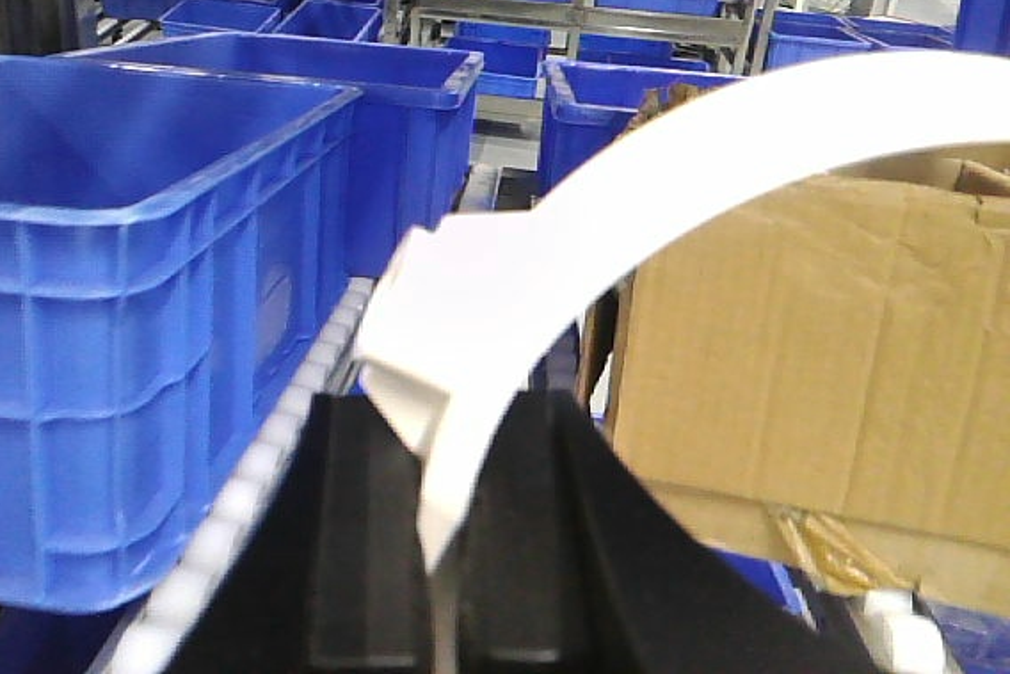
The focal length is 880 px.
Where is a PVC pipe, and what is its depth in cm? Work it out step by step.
Position in the image: (655, 175)
Edges: (391, 424), (888, 53)
Size in the image = sqrt((888 - 391)^2 + (424 - 53)^2) = 620 px
Actual size ≈ 7.7 cm
Depth = focal length * actual size / size in the image = 880 * 7.7 / 620 = 10.9 cm
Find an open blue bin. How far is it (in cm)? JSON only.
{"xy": [104, 337], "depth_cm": 31.3}
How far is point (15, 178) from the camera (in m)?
0.73
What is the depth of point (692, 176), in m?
0.10
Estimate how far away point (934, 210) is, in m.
0.36
